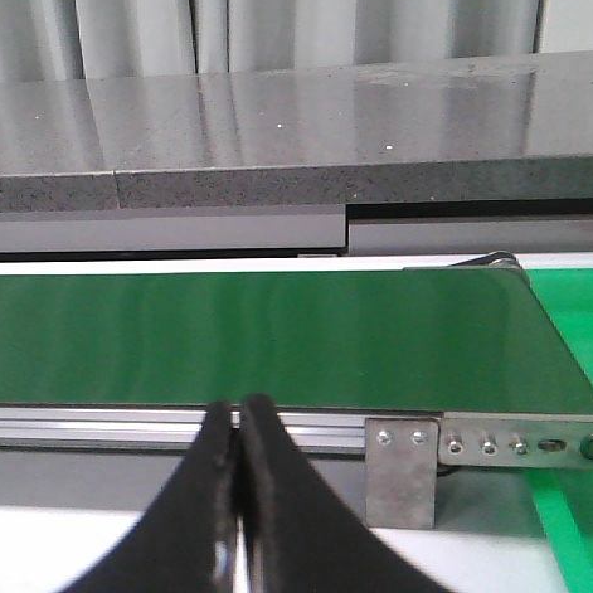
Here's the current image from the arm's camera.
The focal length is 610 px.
1. Sorting detections by x ascending, would the metal bracket come after or before an object sitting exactly at the image centre?
A) after
B) before
A)
2. Which border of the image, left or right, is farther from the metal bracket?
A) right
B) left
B)
